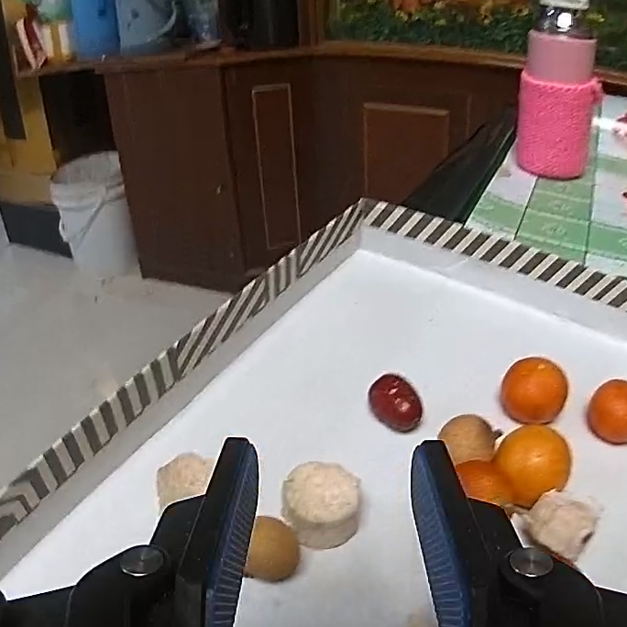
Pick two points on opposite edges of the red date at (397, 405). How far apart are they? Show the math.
True size ≈ 2.7 cm
Endpoints: (374, 382), (417, 425)
Size in pixels = √((417 - 374)² + (425 - 382)²) = 61 px
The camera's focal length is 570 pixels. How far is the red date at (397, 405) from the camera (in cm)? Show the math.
Depth = focal length · true size / size in pixels = 570 · 2.7 / 61 = 25.2 cm
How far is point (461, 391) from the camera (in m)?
0.27
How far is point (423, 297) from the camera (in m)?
0.33
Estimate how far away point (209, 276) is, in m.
1.71
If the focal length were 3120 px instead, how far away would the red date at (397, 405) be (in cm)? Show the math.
Depth = focal length · true size / size in pixels = 3120 · 2.7 / 61 = 138.1 cm
